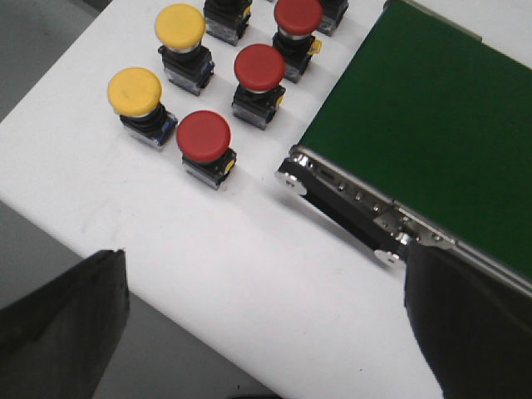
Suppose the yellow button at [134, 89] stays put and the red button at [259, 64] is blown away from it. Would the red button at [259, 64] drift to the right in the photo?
yes

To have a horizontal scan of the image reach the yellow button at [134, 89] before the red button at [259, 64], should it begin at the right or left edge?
left

